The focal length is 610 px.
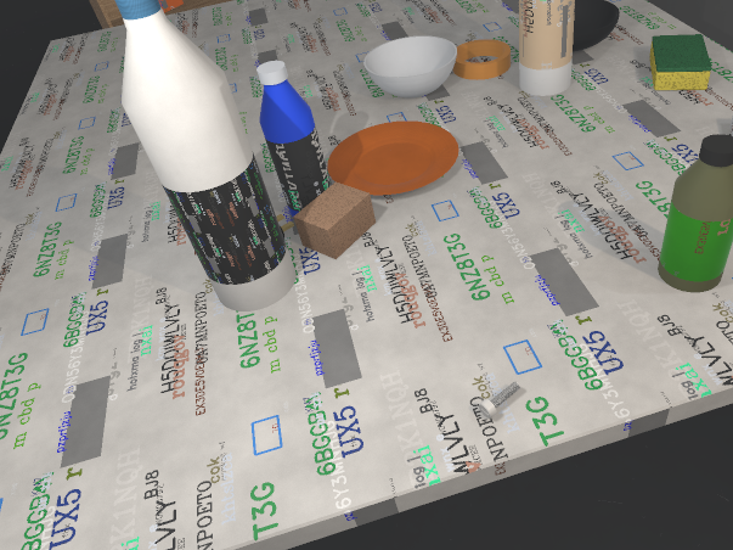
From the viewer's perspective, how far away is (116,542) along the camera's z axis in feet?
1.636

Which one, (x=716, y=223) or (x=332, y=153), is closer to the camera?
(x=716, y=223)

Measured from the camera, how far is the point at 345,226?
692 millimetres

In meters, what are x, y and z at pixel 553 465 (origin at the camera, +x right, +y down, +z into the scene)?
(0.353, 0.359, 1.130)

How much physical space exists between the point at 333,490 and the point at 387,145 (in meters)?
0.504

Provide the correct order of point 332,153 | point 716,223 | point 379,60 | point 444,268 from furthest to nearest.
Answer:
point 379,60
point 332,153
point 444,268
point 716,223

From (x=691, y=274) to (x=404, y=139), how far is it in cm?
43.1

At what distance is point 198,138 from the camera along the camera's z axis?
0.527 metres

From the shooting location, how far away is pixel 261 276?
25.09 inches

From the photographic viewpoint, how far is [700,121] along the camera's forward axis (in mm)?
771

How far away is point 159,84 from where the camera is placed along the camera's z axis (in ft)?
1.646

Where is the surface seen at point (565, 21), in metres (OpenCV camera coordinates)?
(0.270, -0.344, 0.815)

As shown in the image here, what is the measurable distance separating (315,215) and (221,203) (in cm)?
14.1

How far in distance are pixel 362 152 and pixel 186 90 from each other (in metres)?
0.365

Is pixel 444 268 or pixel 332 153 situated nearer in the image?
pixel 444 268

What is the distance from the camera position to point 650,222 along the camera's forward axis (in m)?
0.650

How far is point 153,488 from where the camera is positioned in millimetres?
527
